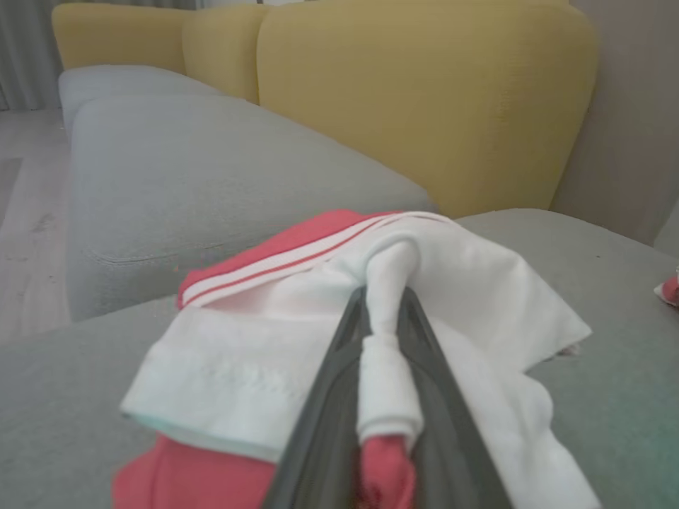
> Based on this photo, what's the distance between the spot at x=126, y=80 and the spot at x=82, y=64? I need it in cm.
92.7 centimetres.
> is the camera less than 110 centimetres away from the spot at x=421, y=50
Yes.
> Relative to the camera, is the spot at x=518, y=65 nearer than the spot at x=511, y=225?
No.
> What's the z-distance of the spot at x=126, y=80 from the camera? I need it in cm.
156.0 centimetres.
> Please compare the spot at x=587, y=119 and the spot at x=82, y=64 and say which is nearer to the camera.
The spot at x=587, y=119.
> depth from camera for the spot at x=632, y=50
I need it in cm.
57.1 centimetres.
